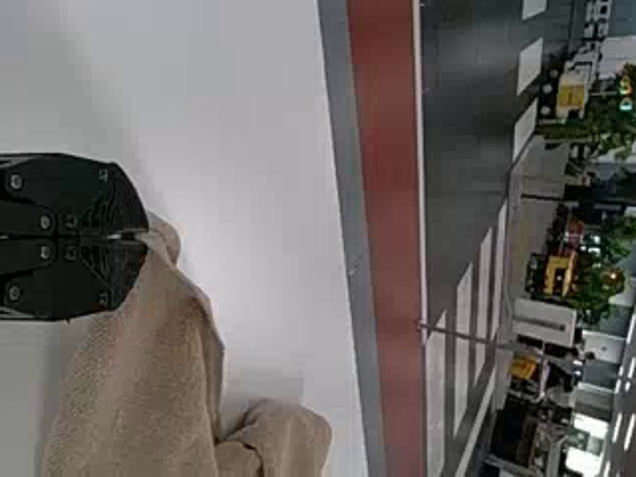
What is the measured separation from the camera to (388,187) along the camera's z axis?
2671mm

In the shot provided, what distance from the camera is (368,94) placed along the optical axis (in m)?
2.280

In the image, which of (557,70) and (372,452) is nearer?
(372,452)

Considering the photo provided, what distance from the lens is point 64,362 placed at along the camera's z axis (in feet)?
0.827

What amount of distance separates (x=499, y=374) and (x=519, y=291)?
169.4 cm

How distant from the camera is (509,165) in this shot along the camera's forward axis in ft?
20.344

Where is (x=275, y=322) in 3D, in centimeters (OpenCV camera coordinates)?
(-4.5, 8.7, 44.5)

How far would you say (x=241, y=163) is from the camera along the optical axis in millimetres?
371

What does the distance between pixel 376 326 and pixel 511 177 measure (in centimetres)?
450.8

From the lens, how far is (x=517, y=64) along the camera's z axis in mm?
5735

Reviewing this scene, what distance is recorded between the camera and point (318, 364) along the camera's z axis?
0.532 m

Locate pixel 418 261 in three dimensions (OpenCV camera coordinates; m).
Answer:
(0.764, 0.175, 3.364)

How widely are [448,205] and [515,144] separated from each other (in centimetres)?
321.6

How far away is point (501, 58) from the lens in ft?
16.022

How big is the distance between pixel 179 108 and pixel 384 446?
3.475 meters

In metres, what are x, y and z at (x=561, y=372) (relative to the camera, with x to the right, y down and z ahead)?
(5.359, 2.966, 9.810)

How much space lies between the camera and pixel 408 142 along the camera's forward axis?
9.338 feet

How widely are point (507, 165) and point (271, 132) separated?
635.8 cm

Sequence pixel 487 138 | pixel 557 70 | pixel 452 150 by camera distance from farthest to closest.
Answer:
pixel 557 70
pixel 487 138
pixel 452 150

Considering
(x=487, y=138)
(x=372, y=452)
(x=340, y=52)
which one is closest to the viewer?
(x=340, y=52)

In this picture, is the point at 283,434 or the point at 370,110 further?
the point at 370,110

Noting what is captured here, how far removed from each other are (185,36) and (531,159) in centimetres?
810.5

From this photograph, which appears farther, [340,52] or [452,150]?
[452,150]
